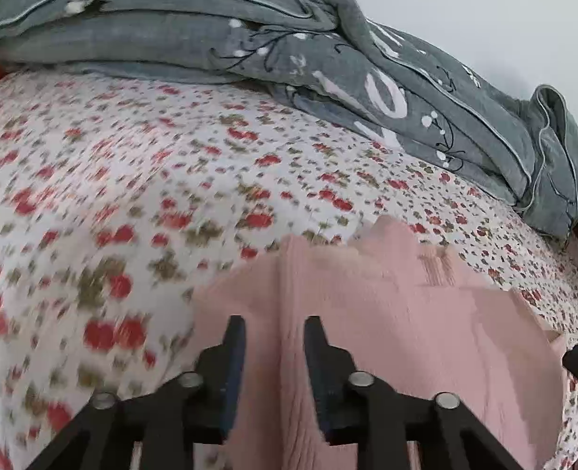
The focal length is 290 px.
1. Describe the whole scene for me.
A pink piece of clothing or cloth lies on a white sheet printed with red flowers and green leaves. A folded grey cover with a pale pattern is bunched up along the far side. Black gripper parts show at the bottom of the view.
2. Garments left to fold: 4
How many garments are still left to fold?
There are 4 garments left to fold.
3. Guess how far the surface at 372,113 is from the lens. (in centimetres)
The distance from the camera to the surface at 372,113 is 44.2 centimeters.
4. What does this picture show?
It shows a pink garment or cloth on a floral sheet, with a grey patterned cover behind it and a black gripper in front.
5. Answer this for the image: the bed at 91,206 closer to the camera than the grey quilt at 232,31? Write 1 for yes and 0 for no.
1
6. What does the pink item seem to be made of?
It seems to be made of soft knitted fabric.
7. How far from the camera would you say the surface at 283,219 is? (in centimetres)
Along the camera's viewing axis, the surface at 283,219 is 26.4 centimeters out.
